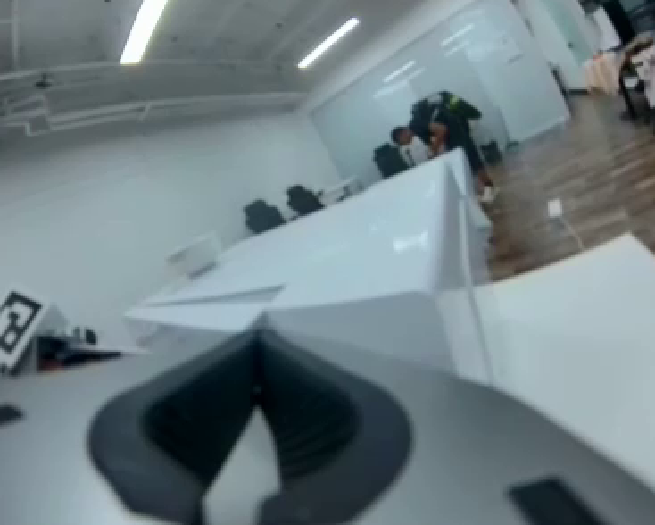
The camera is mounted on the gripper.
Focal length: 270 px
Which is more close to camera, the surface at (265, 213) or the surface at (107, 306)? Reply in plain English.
The surface at (107, 306) is nearer.
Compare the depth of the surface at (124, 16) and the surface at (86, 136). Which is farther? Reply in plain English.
I'd go with the surface at (86, 136).
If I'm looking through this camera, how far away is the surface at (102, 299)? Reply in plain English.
7.3 feet or so.
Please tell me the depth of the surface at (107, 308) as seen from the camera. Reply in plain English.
Roughly 7.4 feet from the viewpoint.
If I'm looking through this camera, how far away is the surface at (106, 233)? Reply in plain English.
Somewhere near 7.6 feet.
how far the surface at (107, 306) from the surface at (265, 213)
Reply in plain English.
It's about 7.1 feet.
